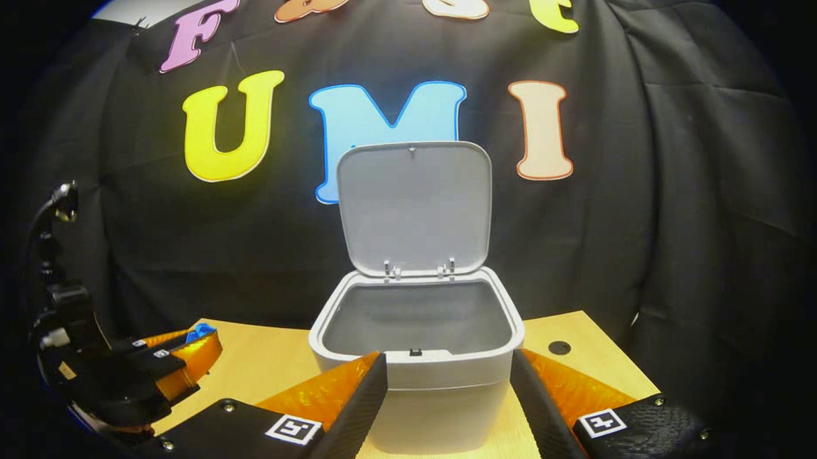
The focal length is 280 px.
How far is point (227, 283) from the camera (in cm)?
56.4
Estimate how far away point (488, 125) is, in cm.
61.7
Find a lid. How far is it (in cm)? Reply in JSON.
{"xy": [413, 186], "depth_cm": 34.9}
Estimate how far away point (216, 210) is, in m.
0.518
